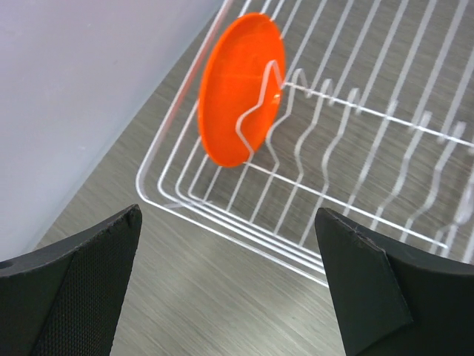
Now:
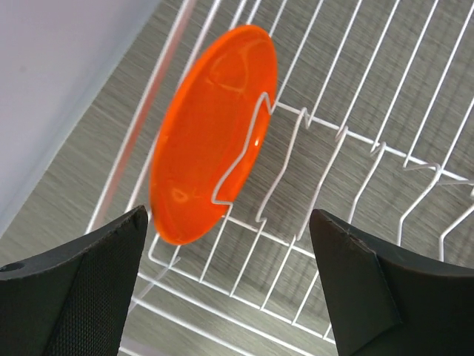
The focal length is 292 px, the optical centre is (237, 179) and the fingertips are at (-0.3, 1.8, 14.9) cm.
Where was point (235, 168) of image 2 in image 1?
[254, 117]
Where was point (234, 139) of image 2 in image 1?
[251, 94]
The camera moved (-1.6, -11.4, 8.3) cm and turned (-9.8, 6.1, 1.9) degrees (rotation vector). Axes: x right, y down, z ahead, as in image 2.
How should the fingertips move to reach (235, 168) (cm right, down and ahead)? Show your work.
In image 1: (254, 117)
Lens distortion: small
With the camera's turn undone = (254, 117) rotated by (9.8, -6.1, -1.9) degrees = (220, 62)
Disparity in y = 62 - 168 = -106 px
Pixels from centre = 62 - 179 = -117 px
Depth = (focal length * move down - pixels from centre * move ahead) / disparity = (292 * (-11.4) - (-117) * 8.3) / (-106) = (-3328.8 - (-971.1)) / (-106) = -2357.7 / (-106) = 22.2 cm
Right of the camera = (x - centre x) * depth / focal length = (235 - 237) * 22.2 / 292 = -0.2 cm
Down from the camera = (y - centre y) * depth / focal length = (168 - 179) * 22.2 / 292 = -0.8 cm
From the fingertips = (right, down, depth) - fingertips = (-0.2, -0.8, 22.2) - (-0.3, 1.8, 14.9) = (0.1, -2.6, 7.3) cm
Between the fingers? no
